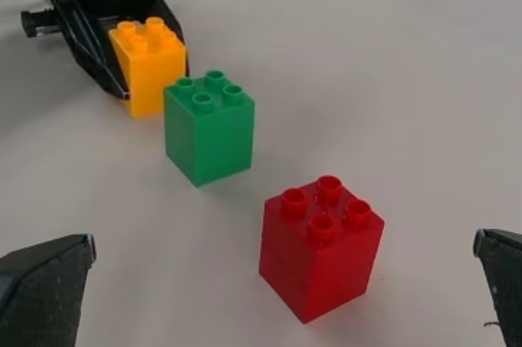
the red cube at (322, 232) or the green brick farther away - The green brick
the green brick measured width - 4.3 cm
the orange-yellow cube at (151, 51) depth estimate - 28.7 cm
